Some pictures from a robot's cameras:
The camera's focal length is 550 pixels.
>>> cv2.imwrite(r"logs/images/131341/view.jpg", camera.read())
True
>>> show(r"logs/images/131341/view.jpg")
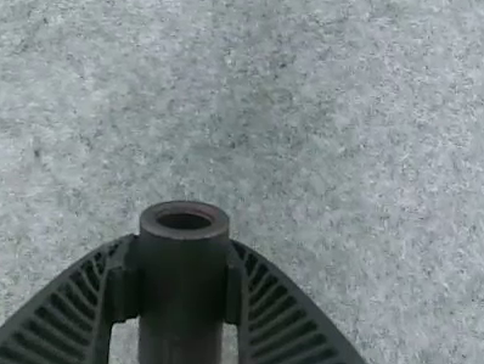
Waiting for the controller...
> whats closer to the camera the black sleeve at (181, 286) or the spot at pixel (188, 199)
The nearer one is the black sleeve at (181, 286).
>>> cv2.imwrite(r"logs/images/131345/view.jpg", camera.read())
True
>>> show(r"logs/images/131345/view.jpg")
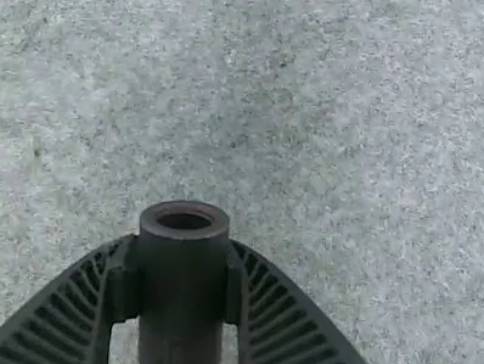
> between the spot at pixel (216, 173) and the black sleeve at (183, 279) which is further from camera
That would be the spot at pixel (216, 173).
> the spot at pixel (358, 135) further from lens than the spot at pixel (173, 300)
Yes.
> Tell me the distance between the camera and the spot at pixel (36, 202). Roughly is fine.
Estimated at 287 millimeters.
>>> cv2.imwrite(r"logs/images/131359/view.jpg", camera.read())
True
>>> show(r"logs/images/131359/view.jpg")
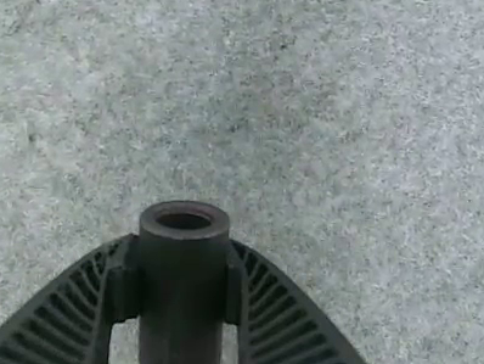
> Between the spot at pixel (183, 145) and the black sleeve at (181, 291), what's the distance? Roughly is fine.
Close to 170 millimeters.
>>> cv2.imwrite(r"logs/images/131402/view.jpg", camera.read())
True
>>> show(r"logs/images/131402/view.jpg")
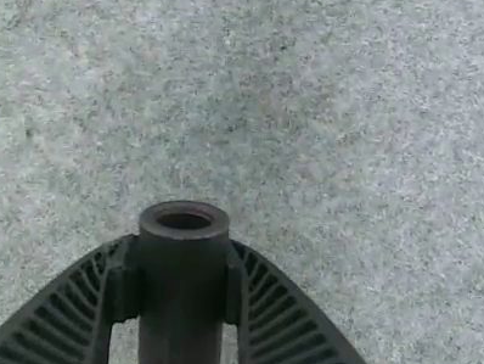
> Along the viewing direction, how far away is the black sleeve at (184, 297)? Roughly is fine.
Around 125 millimeters.
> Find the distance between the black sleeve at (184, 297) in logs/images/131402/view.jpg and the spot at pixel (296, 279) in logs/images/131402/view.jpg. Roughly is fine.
Straight line: 156 millimeters.
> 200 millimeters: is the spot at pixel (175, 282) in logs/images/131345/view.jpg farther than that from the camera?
No.
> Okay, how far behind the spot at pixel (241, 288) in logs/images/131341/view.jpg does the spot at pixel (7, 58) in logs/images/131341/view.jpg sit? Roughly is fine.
By about 194 millimeters.
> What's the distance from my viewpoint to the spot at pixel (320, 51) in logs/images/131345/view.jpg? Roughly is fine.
316 millimeters.
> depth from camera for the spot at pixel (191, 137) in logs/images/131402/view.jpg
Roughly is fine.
Maybe 289 millimeters.
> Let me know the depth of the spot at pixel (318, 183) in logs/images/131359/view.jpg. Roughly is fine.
Roughly 286 millimeters.
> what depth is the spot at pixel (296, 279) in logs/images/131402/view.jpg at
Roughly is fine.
That's 274 millimeters.
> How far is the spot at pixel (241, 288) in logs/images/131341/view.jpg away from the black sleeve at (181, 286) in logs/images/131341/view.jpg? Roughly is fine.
That's roughly 15 millimeters.
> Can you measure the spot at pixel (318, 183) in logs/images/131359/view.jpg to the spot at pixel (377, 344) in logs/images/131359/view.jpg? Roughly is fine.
Close to 82 millimeters.
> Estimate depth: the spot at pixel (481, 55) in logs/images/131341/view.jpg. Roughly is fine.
Looks like 319 millimeters.
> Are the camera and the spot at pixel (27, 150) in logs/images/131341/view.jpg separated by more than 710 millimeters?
No.
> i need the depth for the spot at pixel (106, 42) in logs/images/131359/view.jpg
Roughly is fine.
About 301 millimeters from the camera.
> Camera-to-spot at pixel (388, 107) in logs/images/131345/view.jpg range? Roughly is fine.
Its depth is about 308 millimeters.
